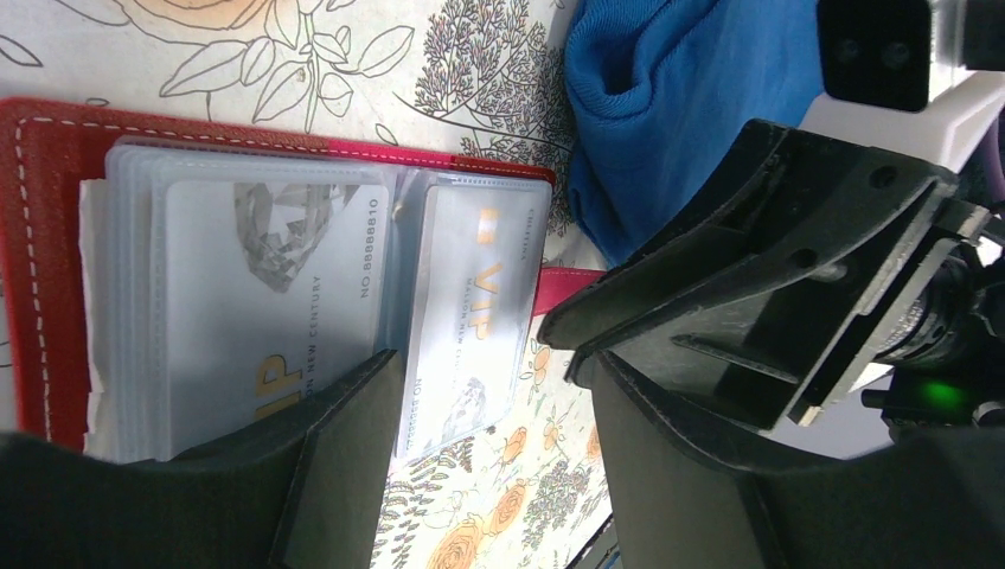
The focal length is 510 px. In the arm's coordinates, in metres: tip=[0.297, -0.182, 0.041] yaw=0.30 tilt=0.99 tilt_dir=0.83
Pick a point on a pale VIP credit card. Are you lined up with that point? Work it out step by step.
Pale VIP credit card: at (274, 245)
Where the gripper would land, going straight down: (444, 332)
Offset right in the image ≈ -0.050 m
Offset up in the image ≈ 0.044 m
Image right, in the arm's axes = (cos(yaw), sin(yaw)) = (cos(0.30), sin(0.30)) = (0.955, 0.296)
Image up, in the arm's axes = (-sin(yaw), cos(yaw)) = (-0.296, 0.955)
Move = offset right * image right + offset up * image up = -0.050 * (0.955, 0.296) + 0.044 * (-0.296, 0.955) = (-0.061, 0.027) m
Target = tip + move = (0.297, -0.182) + (-0.061, 0.027) = (0.236, -0.155) m
Distance to move = sqrt((-0.061)^2 + 0.027^2) = 0.067 m
Lined up (within 0.02 m)? 0.067 >= 0.02, so no
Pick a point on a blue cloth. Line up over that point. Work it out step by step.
Blue cloth: at (685, 68)
Where the gripper would land, going straight down: (444, 332)
Offset right in the image ≈ 0.116 m
Offset up in the image ≈ 0.075 m
Image right, in the arm's axes = (cos(yaw), sin(yaw)) = (cos(0.30), sin(0.30)) = (0.955, 0.296)
Image up, in the arm's axes = (-sin(yaw), cos(yaw)) = (-0.296, 0.955)
Move = offset right * image right + offset up * image up = 0.116 * (0.955, 0.296) + 0.075 * (-0.296, 0.955) = (0.089, 0.106) m
Target = tip + move = (0.297, -0.182) + (0.089, 0.106) = (0.386, -0.076) m
Distance to move = sqrt(0.089^2 + 0.106^2) = 0.138 m
Lined up already (within 0.02 m)? 0.138 >= 0.02, so no
